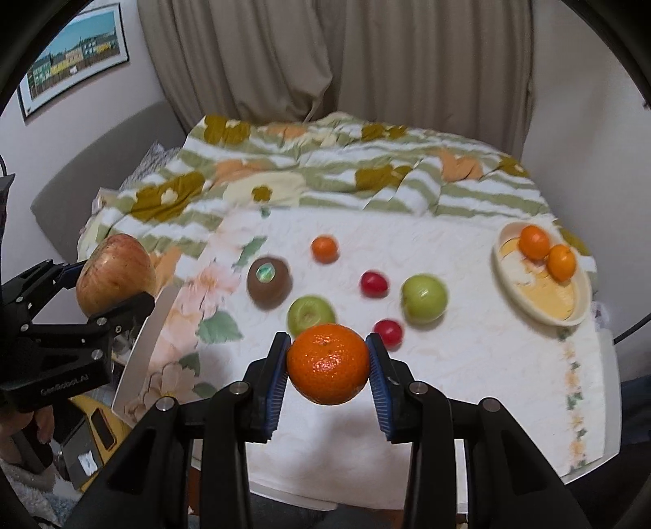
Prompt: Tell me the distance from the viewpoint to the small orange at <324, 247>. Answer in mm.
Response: It's about 326 millimeters away.

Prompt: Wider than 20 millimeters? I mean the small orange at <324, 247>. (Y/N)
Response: Y

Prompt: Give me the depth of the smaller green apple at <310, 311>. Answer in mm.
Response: About 246 millimeters from the camera.

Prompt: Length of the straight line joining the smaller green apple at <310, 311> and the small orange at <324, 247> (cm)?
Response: Around 10.9 centimeters.

